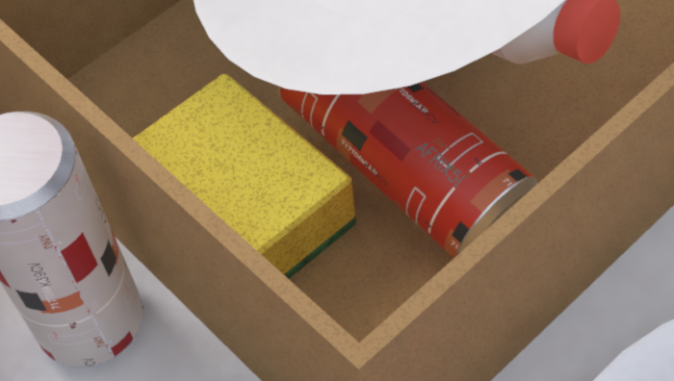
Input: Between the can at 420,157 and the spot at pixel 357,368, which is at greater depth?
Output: Of the can at 420,157 and the spot at pixel 357,368, the one with the larger depth is the can at 420,157.
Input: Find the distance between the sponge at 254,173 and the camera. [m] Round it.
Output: Seen from the camera, the sponge at 254,173 lies at a depth of 0.54 meters.
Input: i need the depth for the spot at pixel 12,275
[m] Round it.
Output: The camera's distance to the spot at pixel 12,275 comes out to 0.46 meters.
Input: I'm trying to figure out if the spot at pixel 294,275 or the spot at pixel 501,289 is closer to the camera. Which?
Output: Between the spot at pixel 294,275 and the spot at pixel 501,289, the one that comes first in depth is the spot at pixel 501,289.
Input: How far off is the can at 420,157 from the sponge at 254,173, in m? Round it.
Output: As the crow flies, the sponge at 254,173 to the can at 420,157 is 0.08 meters.
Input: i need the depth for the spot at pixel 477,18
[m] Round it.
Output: The spot at pixel 477,18 has a depth from the camera of 0.47 meters.
